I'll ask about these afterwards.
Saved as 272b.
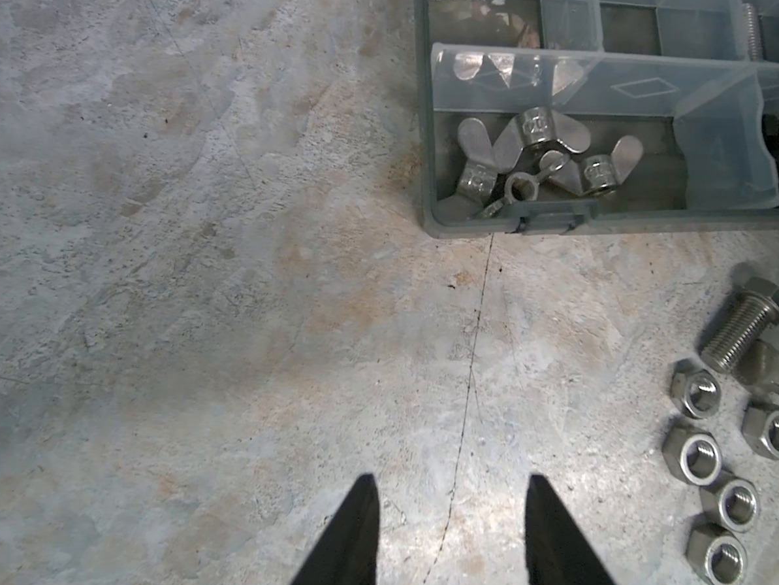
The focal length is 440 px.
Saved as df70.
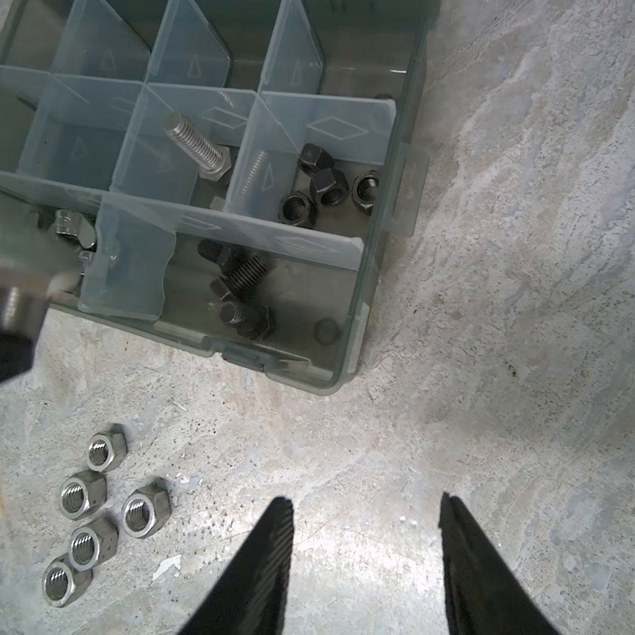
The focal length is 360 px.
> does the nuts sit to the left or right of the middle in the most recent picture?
left
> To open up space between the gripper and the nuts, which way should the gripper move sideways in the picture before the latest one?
left
